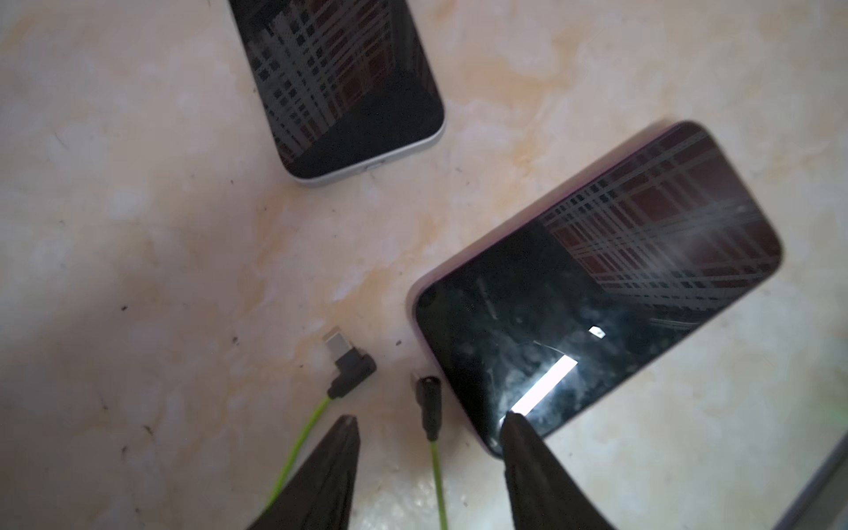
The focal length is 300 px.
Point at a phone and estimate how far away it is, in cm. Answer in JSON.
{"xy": [346, 83], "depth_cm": 12.3}
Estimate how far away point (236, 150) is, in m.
0.125
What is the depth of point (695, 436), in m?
0.124
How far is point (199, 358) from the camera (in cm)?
11.8
